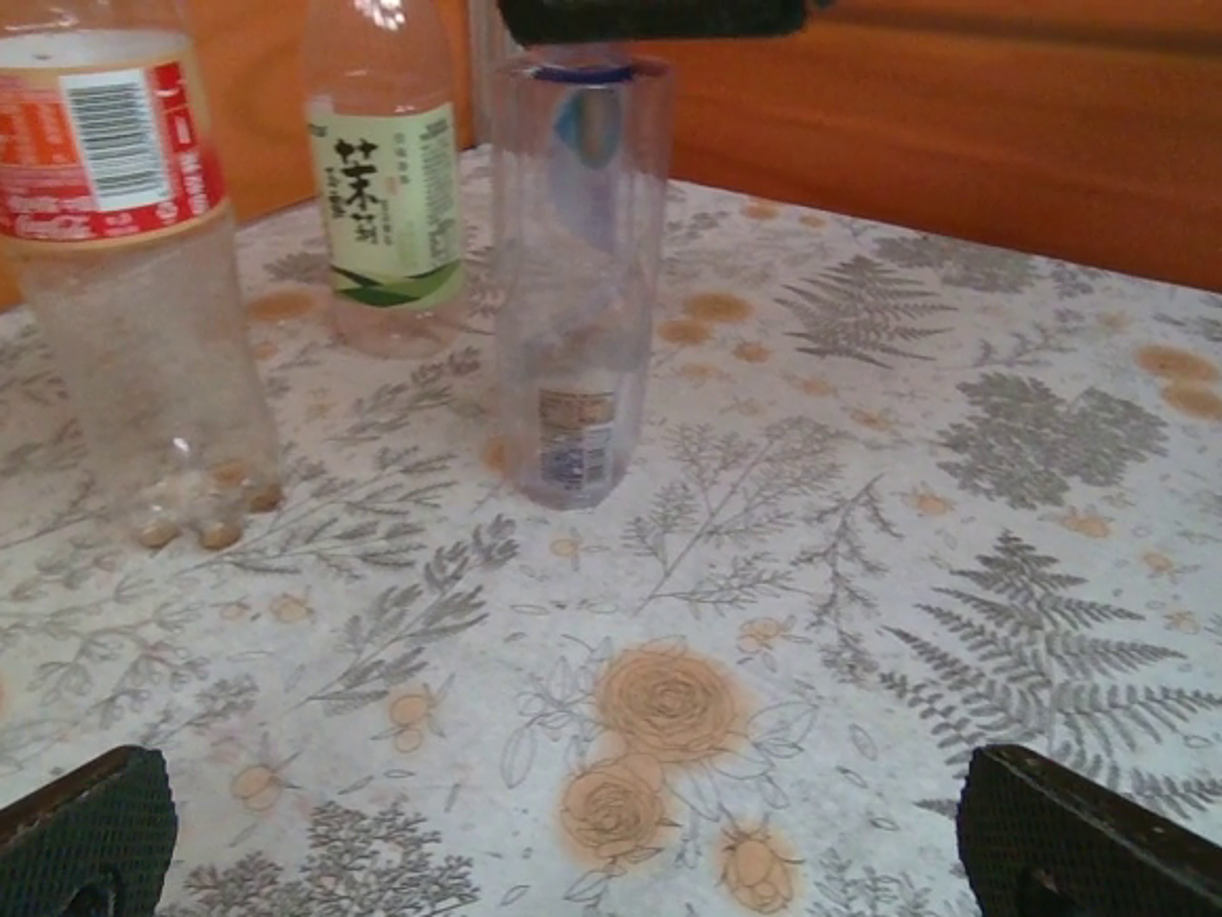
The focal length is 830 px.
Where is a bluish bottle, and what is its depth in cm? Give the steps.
Position in the image: (578, 275)
Edge pixels: (494, 272), (658, 278)
Apparent span = √((658 - 494)² + (278 - 272)²) = 164 px
Actual span ≈ 5.7 cm
Depth = focal length · actual span / apparent span = 830 · 5.7 / 164 = 28.8 cm
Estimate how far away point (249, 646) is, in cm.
26.6
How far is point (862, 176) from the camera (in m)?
0.62
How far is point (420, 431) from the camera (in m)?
0.37
